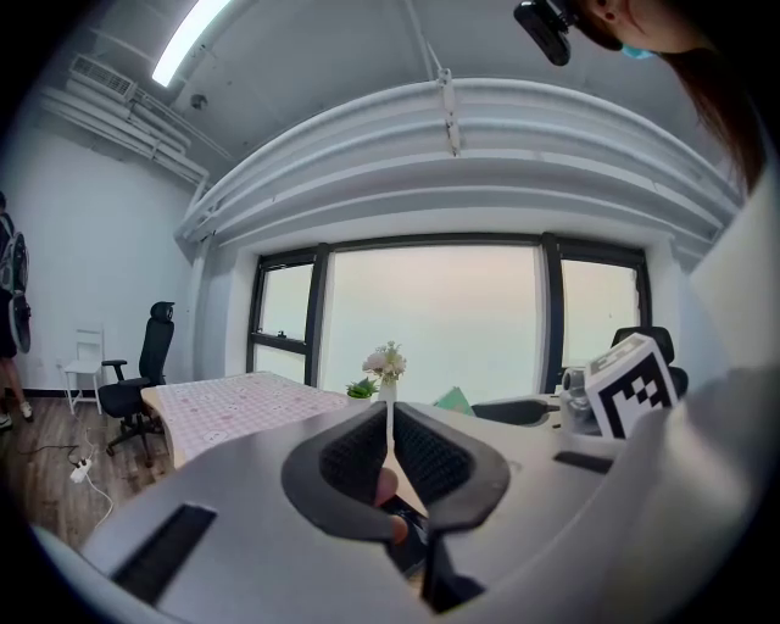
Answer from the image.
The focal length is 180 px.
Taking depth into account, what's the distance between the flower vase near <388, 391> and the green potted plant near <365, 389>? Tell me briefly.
I'd say 11.0 centimetres.
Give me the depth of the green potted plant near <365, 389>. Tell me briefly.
Roughly 72.4 centimetres.
